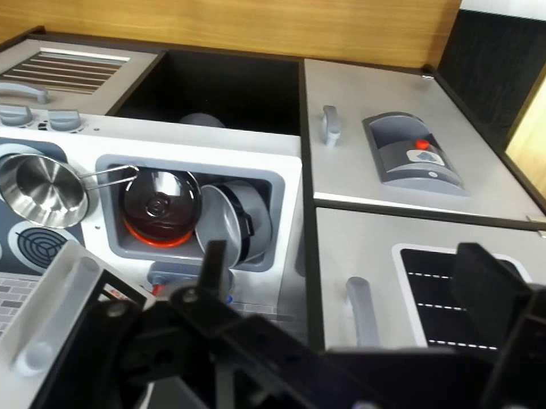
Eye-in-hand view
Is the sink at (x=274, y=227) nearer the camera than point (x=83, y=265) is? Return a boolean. False
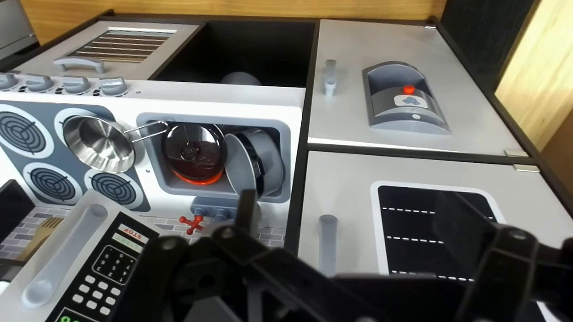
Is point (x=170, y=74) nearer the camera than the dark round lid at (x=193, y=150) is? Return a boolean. False
